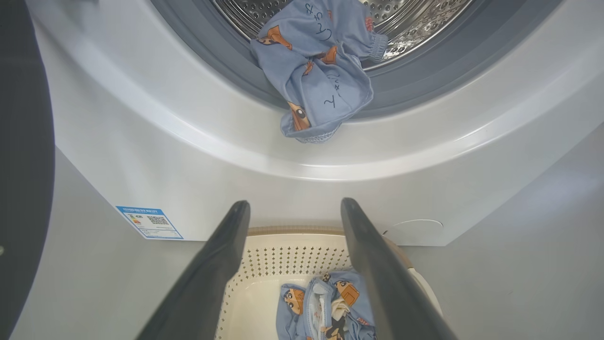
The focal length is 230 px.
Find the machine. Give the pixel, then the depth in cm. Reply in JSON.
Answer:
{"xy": [296, 203], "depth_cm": 32.9}

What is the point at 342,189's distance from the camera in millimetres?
303

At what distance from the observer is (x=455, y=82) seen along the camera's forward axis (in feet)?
0.693

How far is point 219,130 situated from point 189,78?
0.060 m

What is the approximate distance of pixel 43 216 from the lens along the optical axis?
157mm

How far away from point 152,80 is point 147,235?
0.306 meters

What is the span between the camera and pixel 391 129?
256mm

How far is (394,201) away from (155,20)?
33.4 centimetres

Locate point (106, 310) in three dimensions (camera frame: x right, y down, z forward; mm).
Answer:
(-318, 240, 361)

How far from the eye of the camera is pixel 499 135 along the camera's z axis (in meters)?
0.237

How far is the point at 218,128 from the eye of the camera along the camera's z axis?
247 mm

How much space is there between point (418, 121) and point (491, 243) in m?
0.435

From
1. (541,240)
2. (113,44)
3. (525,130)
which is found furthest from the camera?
(541,240)

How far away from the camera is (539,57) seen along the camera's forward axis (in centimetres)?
19.2

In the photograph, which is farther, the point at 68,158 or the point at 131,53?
the point at 68,158

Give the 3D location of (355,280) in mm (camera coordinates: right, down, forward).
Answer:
(85, 179, 354)

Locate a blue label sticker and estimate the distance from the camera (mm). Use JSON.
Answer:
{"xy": [149, 222], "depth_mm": 360}

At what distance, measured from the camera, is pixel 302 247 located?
364mm

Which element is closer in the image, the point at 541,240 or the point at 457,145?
the point at 457,145
